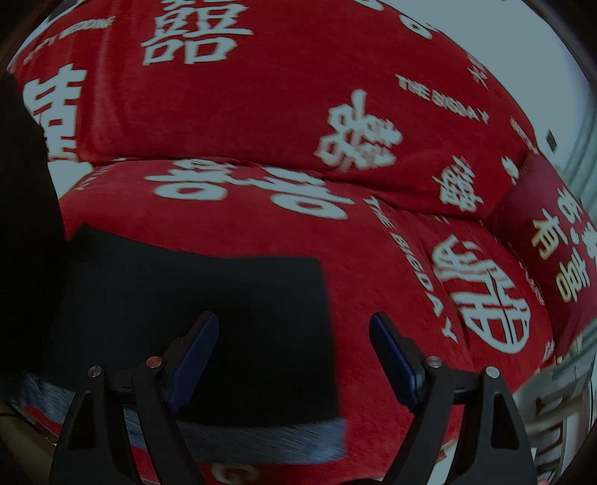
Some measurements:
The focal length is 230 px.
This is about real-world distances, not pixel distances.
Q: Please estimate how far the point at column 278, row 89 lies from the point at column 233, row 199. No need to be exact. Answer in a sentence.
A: From the point at column 278, row 89 to the point at column 233, row 199 it is 0.24 m.
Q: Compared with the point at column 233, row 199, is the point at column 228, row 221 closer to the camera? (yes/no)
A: Yes.
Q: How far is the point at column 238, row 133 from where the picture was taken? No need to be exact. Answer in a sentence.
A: The distance from the camera to the point at column 238, row 133 is 0.40 m.
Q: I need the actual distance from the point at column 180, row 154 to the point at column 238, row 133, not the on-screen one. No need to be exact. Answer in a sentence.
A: The point at column 180, row 154 and the point at column 238, row 133 are 0.14 m apart.
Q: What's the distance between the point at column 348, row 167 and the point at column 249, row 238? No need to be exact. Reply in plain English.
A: Straight-line distance, the point at column 348, row 167 to the point at column 249, row 238: 0.30 m.
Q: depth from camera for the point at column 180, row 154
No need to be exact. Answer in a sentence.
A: From the lens, the point at column 180, row 154 is about 0.42 m away.
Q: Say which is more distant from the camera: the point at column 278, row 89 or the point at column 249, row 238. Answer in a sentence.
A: As for the point at column 278, row 89 and the point at column 249, row 238, the farther away is the point at column 278, row 89.
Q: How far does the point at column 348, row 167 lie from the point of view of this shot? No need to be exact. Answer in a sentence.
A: The camera depth at the point at column 348, row 167 is 0.47 m.
